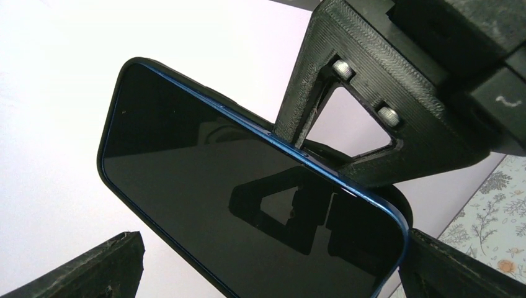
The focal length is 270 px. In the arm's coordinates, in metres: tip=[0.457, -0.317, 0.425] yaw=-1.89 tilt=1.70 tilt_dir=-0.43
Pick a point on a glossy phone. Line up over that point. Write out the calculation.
Glossy phone: pixel (278, 229)
Where the gripper would land: (309, 285)
Offset right in the picture ≈ 0.003 m
Offset up in the picture ≈ 0.011 m
Picture right, in the arm's axes = (cos(yaw), sin(yaw)) = (cos(-1.89), sin(-1.89)) = (-0.314, -0.949)
Picture up, in the arm's axes = (-sin(yaw), cos(yaw)) = (0.949, -0.314)
Move = offset right × picture right + offset up × picture up = 0.003 × (-0.314, -0.949) + 0.011 × (0.949, -0.314) = (0.009, -0.006) m
Goal = tip + move = (0.457, -0.317) + (0.009, -0.006) = (0.466, -0.323) m
Distance to move = √(0.009² + (-0.006)²) = 0.011 m
Lined up before the move (within 0.02 m)? 0.011 < 0.02, so yes
